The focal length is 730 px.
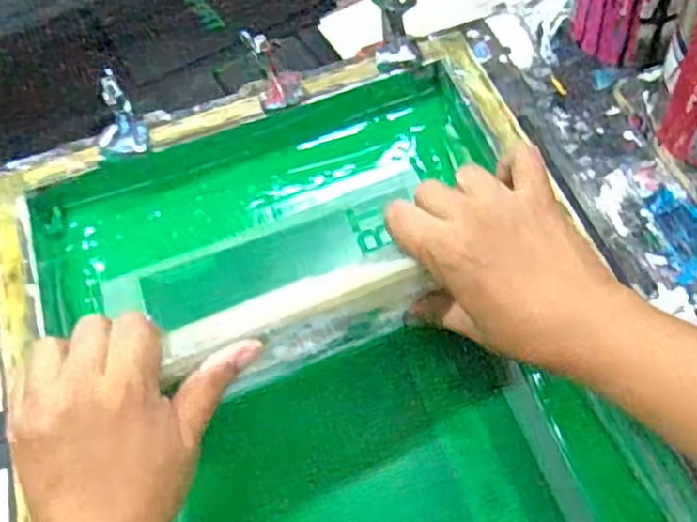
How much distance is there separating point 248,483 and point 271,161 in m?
0.255

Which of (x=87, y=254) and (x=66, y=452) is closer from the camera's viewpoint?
(x=66, y=452)

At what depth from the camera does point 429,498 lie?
46.3cm

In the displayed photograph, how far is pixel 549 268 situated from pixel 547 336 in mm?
37

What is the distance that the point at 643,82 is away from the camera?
606 millimetres

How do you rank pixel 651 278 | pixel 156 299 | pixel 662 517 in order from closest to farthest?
pixel 662 517, pixel 651 278, pixel 156 299

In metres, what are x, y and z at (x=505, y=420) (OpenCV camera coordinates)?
(0.103, 0.105, 0.476)

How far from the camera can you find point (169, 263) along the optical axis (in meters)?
0.589

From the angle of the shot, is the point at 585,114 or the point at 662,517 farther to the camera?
the point at 585,114

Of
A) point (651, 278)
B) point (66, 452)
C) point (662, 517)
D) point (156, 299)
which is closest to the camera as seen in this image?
point (66, 452)

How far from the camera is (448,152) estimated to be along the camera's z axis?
60.6cm

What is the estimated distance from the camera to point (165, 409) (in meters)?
0.393

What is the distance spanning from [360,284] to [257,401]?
5.19 inches

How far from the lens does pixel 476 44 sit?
0.673 m

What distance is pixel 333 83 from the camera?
0.612 metres

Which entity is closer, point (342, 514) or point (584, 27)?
point (342, 514)

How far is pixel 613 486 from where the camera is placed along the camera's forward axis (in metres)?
0.445

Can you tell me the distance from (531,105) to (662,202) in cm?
14.3

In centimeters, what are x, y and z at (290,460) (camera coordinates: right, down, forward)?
(-3.8, 13.2, 48.9)

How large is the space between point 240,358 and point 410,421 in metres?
0.138

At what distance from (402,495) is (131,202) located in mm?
306

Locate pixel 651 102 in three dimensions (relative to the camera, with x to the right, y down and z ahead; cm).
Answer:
(25.0, -13.1, 59.0)

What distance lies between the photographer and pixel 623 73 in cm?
62.3
